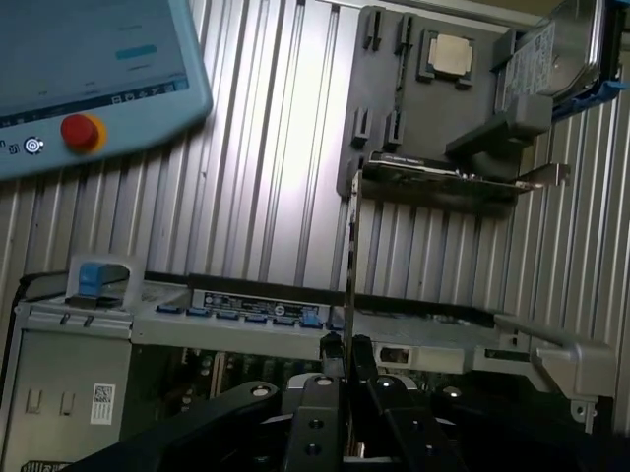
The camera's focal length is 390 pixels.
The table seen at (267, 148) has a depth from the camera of 42.3 cm.
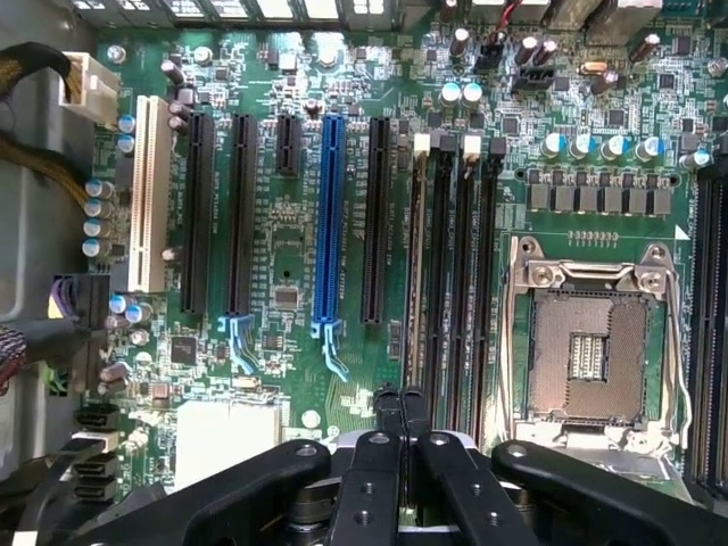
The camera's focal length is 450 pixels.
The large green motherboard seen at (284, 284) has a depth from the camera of 20.5 cm.
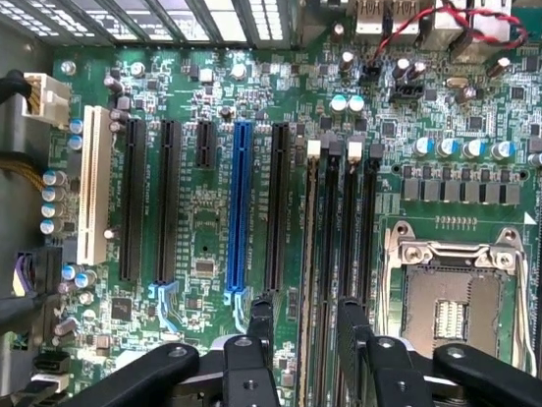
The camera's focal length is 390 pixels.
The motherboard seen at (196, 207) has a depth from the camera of 21.8 cm.
